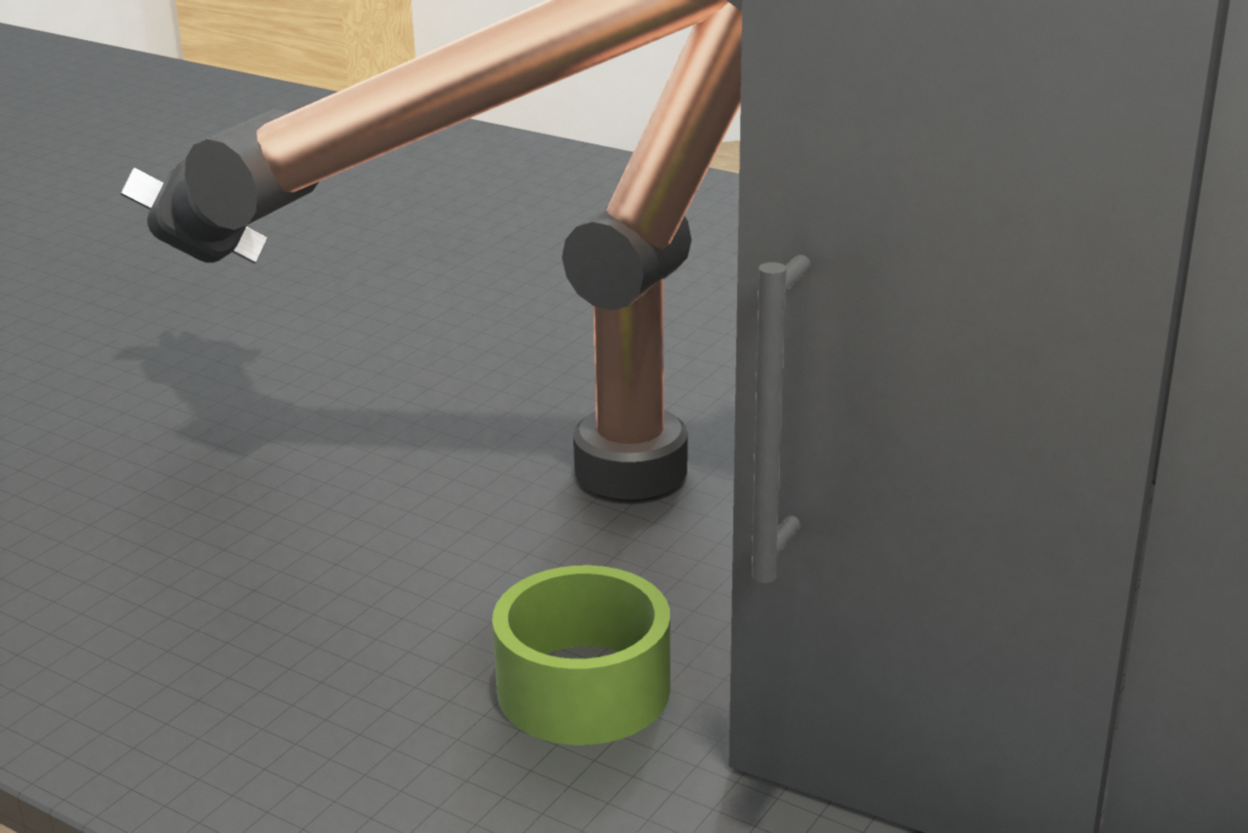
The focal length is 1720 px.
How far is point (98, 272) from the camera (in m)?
1.406
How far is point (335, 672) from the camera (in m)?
0.930
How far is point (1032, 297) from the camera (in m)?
0.665
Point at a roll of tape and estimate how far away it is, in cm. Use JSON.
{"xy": [582, 685], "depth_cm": 85.6}
